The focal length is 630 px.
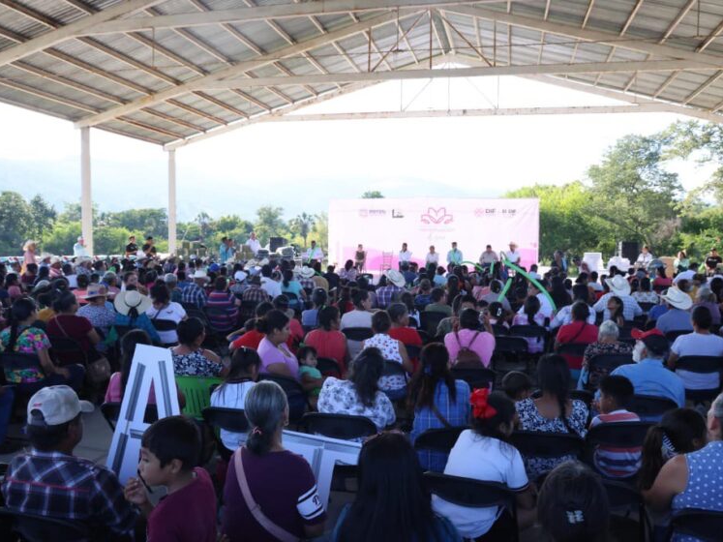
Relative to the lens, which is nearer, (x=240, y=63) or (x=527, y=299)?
(x=527, y=299)

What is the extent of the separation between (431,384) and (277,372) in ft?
4.24

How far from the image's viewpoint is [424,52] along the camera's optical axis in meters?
18.9

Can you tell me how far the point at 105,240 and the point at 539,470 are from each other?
31.6 m

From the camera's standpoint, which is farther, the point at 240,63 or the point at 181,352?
the point at 240,63

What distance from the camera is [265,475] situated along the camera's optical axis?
7.34 ft

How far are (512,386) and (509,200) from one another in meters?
16.5

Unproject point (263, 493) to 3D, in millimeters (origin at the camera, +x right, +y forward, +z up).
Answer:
(-345, 2237, -785)

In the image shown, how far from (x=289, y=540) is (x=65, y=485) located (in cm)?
83

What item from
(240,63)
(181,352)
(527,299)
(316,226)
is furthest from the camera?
(316,226)

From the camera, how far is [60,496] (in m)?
2.27

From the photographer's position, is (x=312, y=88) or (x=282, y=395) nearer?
(x=282, y=395)

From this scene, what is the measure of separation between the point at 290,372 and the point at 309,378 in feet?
0.55

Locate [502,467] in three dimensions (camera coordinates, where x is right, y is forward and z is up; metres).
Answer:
(0.57, 2.51, -0.79)

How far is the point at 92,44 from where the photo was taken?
12.8 m

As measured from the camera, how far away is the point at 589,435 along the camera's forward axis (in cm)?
308

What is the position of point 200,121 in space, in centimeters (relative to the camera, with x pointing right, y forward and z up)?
(-517, 2043, 481)

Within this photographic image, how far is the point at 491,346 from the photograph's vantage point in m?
5.15

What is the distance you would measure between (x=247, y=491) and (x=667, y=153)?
29.6m

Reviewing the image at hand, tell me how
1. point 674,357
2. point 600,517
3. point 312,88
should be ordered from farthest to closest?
point 312,88, point 674,357, point 600,517

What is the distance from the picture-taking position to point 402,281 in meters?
9.54

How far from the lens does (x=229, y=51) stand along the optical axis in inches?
596

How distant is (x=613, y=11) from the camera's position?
40.0 feet
